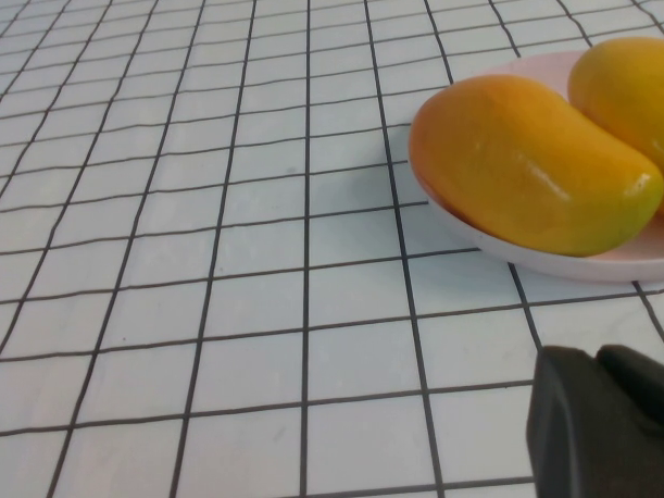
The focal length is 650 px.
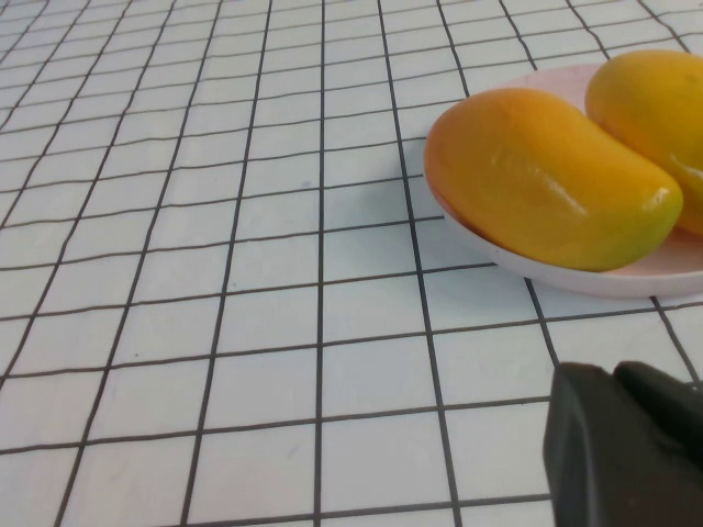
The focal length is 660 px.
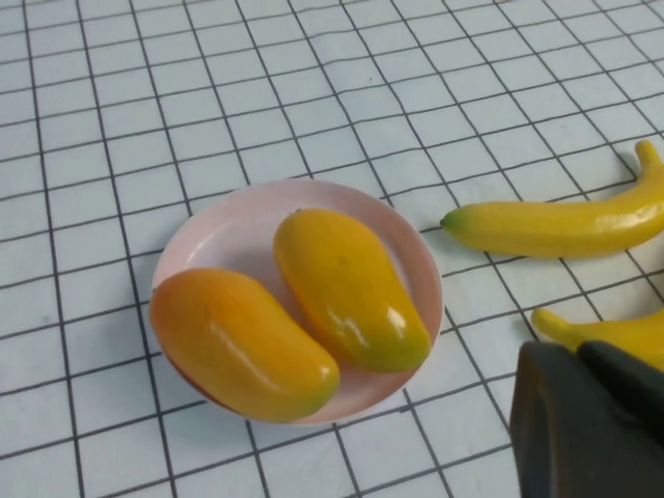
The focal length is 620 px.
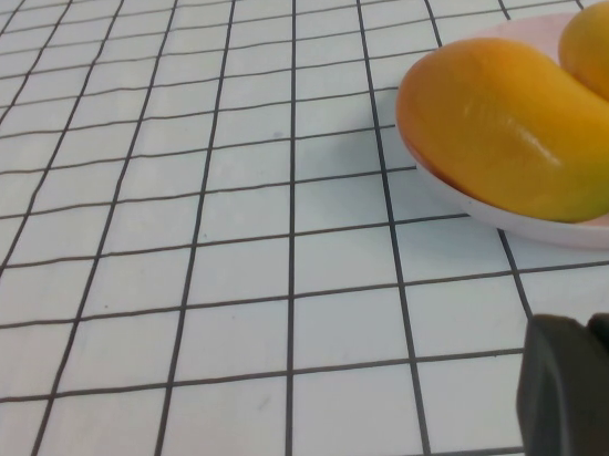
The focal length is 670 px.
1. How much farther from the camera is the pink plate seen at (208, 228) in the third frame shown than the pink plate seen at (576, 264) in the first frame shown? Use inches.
6.5 inches.
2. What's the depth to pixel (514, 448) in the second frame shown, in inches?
Around 9.8 inches.
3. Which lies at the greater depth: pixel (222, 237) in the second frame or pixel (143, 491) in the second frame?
Pixel (222, 237) in the second frame.
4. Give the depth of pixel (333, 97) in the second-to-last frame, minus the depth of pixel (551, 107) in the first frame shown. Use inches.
9.8 inches.
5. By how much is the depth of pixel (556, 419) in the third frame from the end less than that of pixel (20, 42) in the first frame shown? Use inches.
20.5 inches.
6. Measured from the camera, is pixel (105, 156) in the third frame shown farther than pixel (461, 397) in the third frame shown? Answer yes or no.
Yes.
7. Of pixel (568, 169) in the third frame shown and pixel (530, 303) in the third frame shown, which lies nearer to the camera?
Pixel (530, 303) in the third frame shown.
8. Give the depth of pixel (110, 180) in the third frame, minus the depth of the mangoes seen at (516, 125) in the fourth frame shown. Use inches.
8.4 inches.
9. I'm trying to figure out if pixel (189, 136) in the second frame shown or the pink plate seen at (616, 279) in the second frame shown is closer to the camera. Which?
The pink plate seen at (616, 279) in the second frame shown.
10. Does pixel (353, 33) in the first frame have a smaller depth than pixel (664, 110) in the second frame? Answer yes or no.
No.
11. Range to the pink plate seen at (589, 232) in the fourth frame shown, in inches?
Around 10.9 inches.
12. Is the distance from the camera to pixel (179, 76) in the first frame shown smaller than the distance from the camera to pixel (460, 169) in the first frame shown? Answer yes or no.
No.
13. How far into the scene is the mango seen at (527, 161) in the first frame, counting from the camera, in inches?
Around 10.9 inches.
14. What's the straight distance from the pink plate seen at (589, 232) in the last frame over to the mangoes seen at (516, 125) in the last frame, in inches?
Around 2.1 inches.
